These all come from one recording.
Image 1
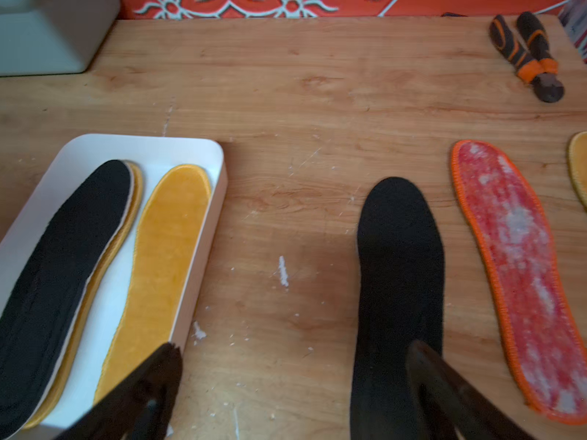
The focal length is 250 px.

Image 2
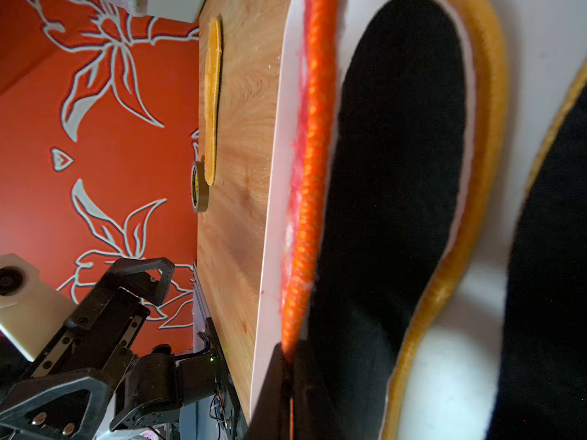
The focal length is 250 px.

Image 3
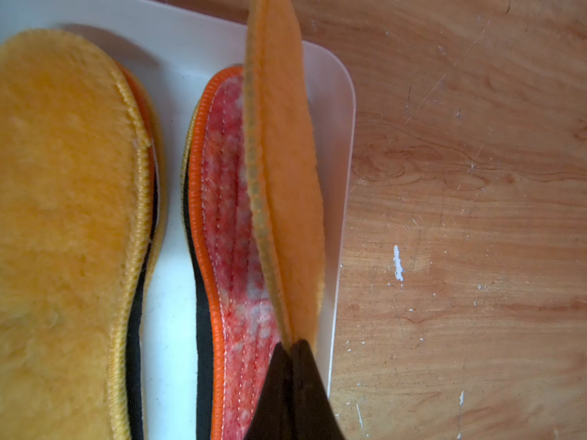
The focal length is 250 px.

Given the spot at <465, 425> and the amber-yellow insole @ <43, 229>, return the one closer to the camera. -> amber-yellow insole @ <43, 229>
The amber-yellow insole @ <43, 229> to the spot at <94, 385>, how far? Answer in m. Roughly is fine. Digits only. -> 0.07
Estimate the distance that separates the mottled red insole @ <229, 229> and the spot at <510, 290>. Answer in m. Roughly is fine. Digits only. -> 0.27
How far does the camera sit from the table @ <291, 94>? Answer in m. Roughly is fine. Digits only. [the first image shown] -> 0.34
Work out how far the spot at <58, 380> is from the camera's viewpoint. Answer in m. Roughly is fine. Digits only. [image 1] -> 0.21
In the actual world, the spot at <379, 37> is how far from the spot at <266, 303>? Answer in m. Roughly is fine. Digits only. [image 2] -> 0.14
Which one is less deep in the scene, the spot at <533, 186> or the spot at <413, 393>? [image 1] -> spot at <413, 393>
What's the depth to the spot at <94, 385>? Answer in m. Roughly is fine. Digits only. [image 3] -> 0.11
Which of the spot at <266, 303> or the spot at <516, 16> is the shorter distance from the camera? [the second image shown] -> spot at <516, 16>
